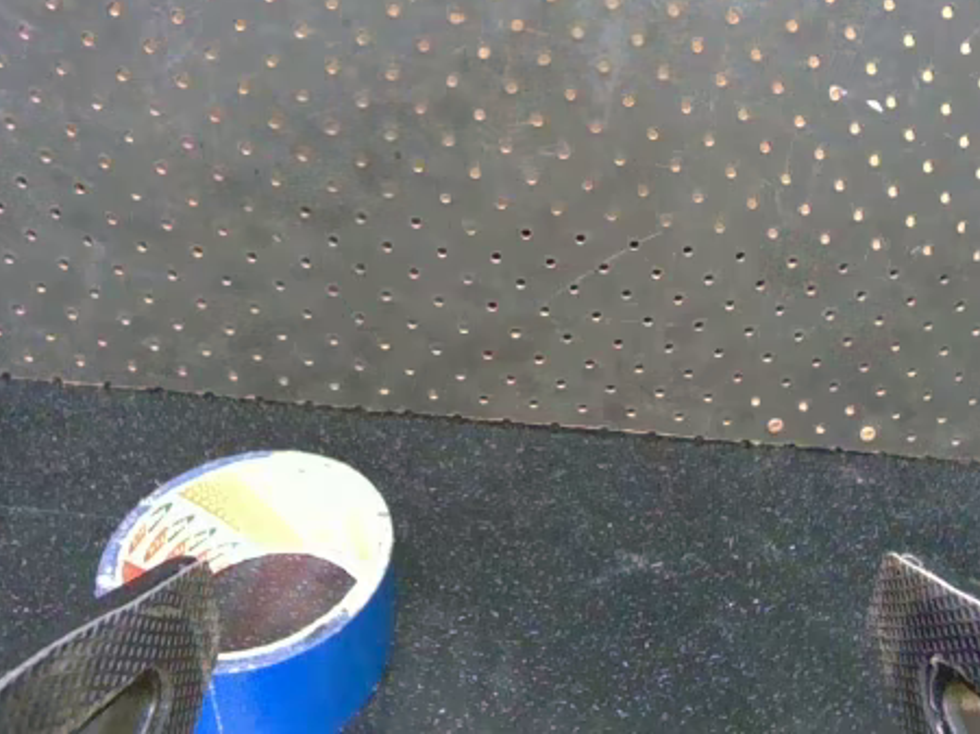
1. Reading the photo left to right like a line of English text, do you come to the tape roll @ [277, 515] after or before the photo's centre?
before
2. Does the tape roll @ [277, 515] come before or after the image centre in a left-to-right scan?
before
